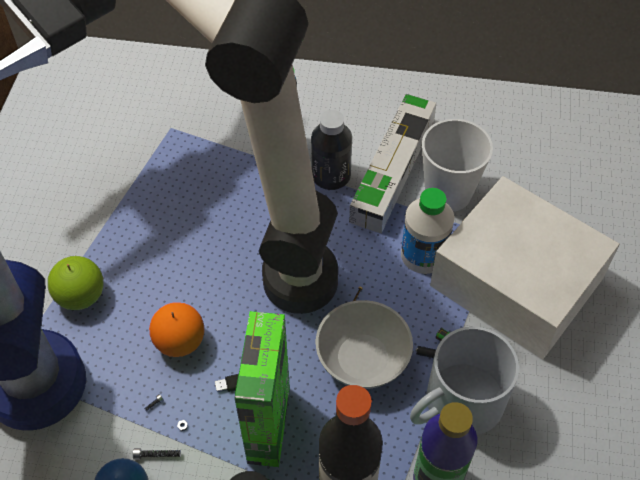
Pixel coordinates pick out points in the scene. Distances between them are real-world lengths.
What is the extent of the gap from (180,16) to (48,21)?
1392mm

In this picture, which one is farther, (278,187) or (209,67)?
(278,187)

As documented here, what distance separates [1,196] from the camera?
1184mm

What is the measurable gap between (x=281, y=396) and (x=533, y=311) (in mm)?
294

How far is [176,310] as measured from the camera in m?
1.020

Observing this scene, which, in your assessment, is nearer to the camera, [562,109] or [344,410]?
[344,410]

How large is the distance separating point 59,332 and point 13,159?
0.285m

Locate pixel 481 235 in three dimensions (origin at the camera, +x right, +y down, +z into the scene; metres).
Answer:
(0.188, -0.005, 1.052)

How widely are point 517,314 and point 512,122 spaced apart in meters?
0.345

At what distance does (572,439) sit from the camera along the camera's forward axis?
3.263 ft

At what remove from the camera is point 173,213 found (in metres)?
1.167

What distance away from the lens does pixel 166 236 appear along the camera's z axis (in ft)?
3.761

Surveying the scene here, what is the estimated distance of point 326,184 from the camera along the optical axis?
1179mm

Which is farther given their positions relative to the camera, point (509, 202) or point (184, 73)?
point (184, 73)

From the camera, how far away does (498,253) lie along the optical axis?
40.85 inches

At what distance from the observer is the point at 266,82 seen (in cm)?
77.3

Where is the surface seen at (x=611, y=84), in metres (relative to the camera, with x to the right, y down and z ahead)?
(0.697, -0.372, 2.159)
